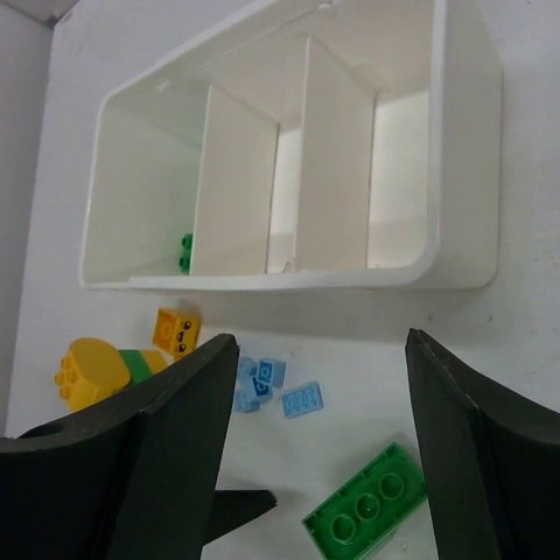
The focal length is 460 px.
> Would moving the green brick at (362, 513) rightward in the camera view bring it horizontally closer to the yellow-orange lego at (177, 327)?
no
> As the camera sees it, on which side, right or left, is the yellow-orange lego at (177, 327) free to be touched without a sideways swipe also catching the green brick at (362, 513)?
left
